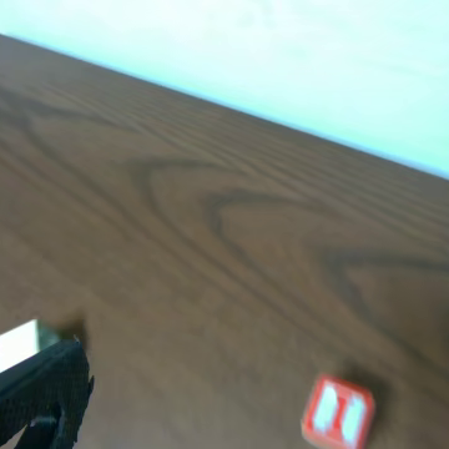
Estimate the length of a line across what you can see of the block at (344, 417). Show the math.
Actual span ≈ 3.2 cm
Endpoints: (307, 405), (368, 426)
Span in the image = √((368 - 307)² + (426 - 405)²) = 65 px
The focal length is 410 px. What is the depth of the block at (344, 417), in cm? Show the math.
Distance = focal length × actual span / span in the image = 410 × 3.2 / 65 = 20.2 cm
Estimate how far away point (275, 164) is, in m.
0.345
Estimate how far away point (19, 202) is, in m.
0.368
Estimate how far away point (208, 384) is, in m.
0.252
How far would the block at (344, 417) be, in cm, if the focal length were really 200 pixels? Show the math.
Distance = focal length × actual span / span in the image = 200 × 3.2 / 65 = 9.8 cm
